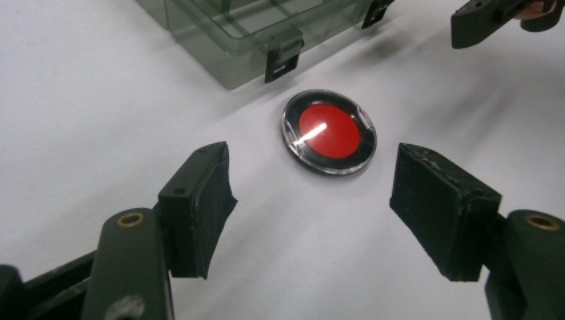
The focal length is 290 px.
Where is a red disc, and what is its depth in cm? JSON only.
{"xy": [328, 128], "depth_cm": 17.9}
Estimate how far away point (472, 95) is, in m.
0.245
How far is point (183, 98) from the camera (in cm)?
17.4
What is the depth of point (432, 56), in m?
0.259
